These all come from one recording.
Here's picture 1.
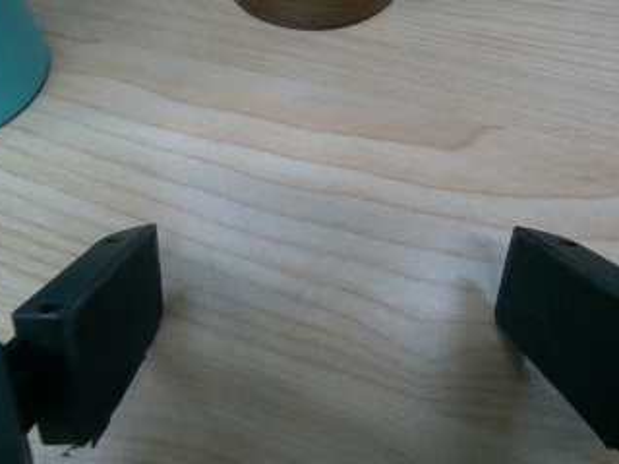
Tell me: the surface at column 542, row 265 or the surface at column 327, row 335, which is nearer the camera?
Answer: the surface at column 542, row 265
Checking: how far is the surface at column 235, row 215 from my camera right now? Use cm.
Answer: ~11.3 cm
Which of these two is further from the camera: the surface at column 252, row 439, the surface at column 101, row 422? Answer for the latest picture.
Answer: the surface at column 252, row 439
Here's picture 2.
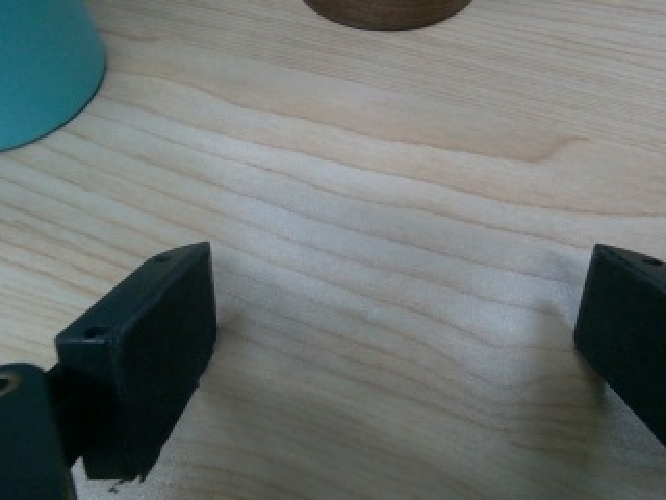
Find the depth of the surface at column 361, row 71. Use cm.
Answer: ~13.9 cm
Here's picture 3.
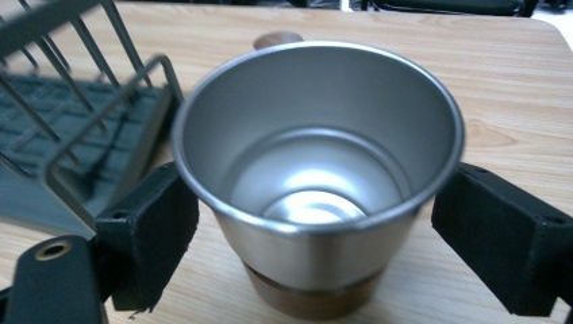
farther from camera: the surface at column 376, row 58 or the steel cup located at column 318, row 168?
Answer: the steel cup located at column 318, row 168
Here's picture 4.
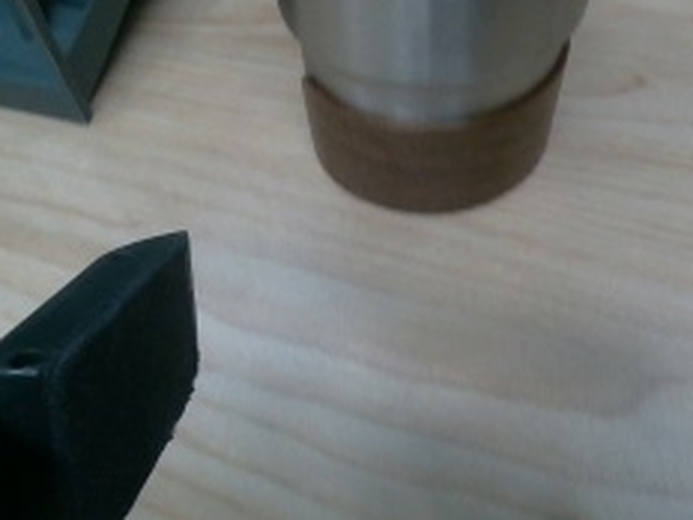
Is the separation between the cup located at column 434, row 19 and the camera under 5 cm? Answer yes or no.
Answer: no
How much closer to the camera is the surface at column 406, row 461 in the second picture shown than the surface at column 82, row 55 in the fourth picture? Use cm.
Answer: 10.3 cm
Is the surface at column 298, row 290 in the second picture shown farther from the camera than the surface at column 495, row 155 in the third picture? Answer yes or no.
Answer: no
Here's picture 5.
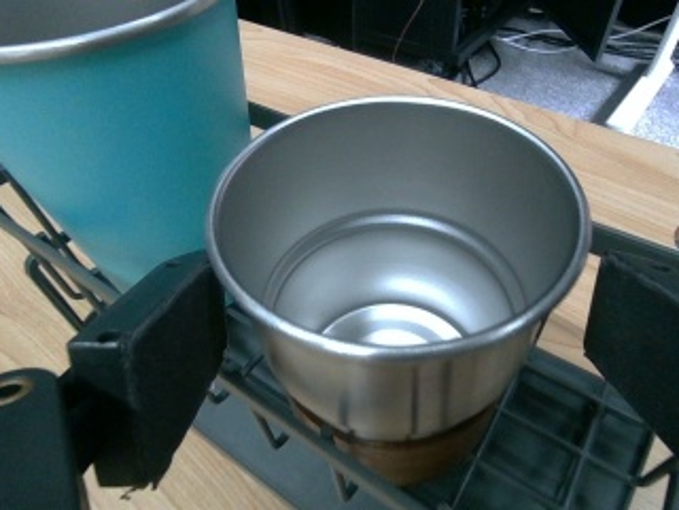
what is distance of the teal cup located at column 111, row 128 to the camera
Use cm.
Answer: ~10.9 cm
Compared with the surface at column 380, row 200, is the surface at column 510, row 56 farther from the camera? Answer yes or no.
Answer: yes
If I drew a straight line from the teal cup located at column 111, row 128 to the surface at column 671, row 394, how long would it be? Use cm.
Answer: ~12.3 cm
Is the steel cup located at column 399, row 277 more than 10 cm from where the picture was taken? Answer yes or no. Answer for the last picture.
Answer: yes
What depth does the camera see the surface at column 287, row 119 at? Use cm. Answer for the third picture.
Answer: ~10.9 cm
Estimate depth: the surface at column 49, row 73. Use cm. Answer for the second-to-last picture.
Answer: ~18.8 cm
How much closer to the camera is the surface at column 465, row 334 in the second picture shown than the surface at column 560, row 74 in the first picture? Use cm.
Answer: 4.1 cm
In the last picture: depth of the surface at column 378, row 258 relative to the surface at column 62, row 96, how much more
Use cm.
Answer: ~4.0 cm
